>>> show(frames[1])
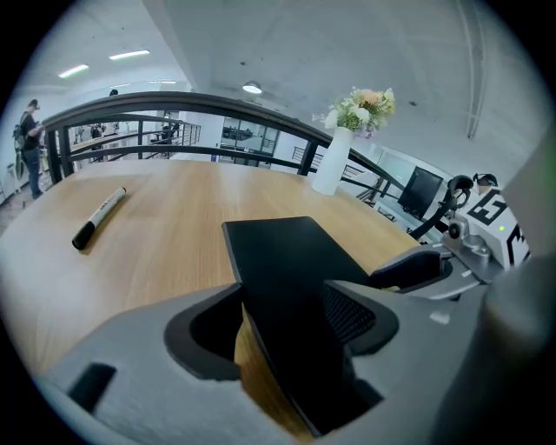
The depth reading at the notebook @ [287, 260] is 126 millimetres.
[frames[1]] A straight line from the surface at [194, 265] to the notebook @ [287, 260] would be 94 millimetres long.
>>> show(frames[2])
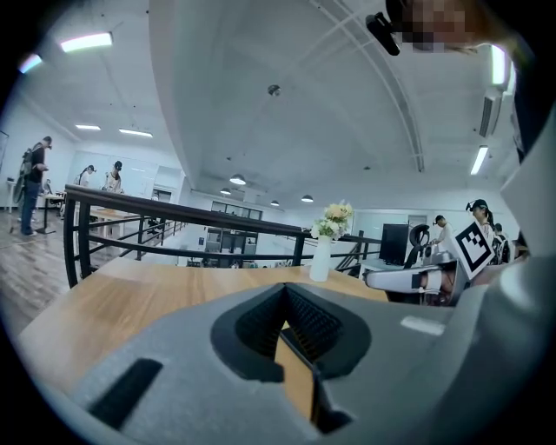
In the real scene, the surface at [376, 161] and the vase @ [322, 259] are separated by 4134 millimetres, point to point.
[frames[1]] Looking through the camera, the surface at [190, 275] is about 103 millimetres away.
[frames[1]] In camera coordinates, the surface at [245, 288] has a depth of 100 millimetres.
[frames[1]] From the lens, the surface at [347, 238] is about 241 millimetres away.
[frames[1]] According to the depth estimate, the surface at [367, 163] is 978 millimetres from the camera.
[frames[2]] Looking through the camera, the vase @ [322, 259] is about 634 millimetres away.
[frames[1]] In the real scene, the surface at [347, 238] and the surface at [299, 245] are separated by 147 millimetres, point to point.
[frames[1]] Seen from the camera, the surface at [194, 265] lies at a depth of 113 millimetres.
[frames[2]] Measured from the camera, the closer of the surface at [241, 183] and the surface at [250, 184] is the surface at [241, 183].
